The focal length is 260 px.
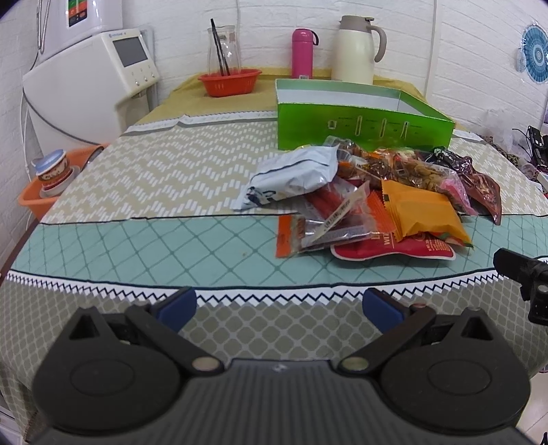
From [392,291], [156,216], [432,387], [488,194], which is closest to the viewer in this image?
[432,387]

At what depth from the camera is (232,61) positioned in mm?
597

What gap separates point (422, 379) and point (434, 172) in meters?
0.239

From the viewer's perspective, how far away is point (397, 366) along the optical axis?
0.055m

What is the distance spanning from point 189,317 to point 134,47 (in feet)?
2.684

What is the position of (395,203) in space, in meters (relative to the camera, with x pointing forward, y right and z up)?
(0.212, 0.100, 0.021)

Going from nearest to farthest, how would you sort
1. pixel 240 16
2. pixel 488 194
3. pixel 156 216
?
pixel 156 216 < pixel 488 194 < pixel 240 16

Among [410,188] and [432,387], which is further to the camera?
[410,188]

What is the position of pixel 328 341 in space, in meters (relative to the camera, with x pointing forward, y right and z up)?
(0.147, 0.029, -0.072)

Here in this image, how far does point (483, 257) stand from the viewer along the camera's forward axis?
197mm

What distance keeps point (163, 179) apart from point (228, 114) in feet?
0.862

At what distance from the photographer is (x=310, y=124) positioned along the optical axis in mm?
318

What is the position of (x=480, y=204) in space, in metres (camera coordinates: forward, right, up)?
(0.263, 0.261, 0.031)

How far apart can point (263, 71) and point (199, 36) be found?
0.249 metres

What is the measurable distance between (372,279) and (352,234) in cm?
3.8

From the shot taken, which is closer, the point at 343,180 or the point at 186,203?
the point at 343,180

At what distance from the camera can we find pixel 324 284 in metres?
0.182

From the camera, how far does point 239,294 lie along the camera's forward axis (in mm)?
176

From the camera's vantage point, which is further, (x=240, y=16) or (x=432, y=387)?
(x=240, y=16)

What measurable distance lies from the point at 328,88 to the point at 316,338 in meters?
0.479

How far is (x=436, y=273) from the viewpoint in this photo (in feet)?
0.613

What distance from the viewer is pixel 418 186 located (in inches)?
9.13

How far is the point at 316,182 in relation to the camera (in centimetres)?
21.1
